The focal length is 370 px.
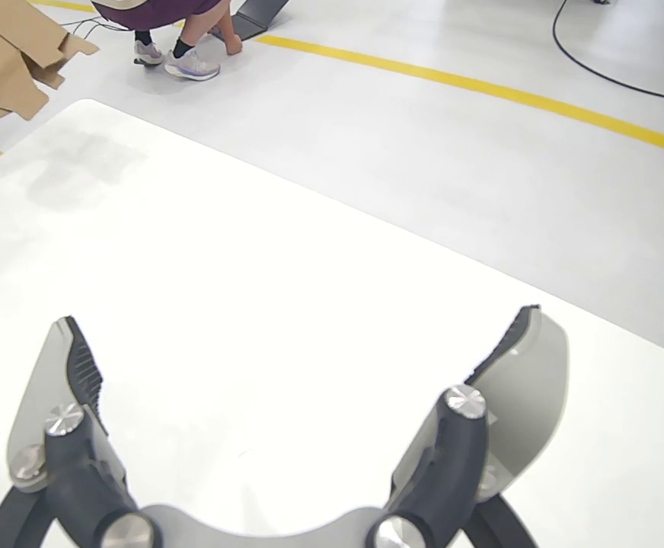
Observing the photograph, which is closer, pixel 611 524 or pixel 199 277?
pixel 611 524

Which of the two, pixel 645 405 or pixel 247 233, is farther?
pixel 247 233

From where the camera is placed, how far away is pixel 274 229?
446mm

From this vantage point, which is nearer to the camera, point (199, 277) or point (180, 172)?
point (199, 277)

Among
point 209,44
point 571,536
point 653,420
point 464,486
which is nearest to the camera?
point 464,486

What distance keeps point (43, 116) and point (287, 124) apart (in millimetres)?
1324

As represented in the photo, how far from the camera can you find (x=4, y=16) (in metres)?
0.37

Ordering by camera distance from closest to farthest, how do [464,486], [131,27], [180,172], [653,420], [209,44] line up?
[464,486] → [653,420] → [180,172] → [131,27] → [209,44]

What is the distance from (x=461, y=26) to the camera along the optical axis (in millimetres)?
2061

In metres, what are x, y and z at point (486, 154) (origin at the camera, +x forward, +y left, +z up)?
(1.460, -0.574, 0.453)

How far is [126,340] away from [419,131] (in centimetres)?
146.5

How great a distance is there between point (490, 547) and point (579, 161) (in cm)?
167.4

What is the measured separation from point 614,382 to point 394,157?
4.082 ft

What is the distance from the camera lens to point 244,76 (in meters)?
1.84

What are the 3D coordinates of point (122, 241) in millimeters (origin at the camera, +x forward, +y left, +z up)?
(438, 273, 44)

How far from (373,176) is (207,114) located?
2.861 feet

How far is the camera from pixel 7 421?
0.31 m

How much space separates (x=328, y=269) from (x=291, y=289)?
48 mm

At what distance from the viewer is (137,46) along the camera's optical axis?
1.74 meters

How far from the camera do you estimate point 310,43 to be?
2003mm

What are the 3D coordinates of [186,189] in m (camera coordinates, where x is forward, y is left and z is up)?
(0.486, 0.204, 0.119)

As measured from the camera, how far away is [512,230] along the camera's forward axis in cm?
124.6

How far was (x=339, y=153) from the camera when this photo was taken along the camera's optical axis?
4.851ft
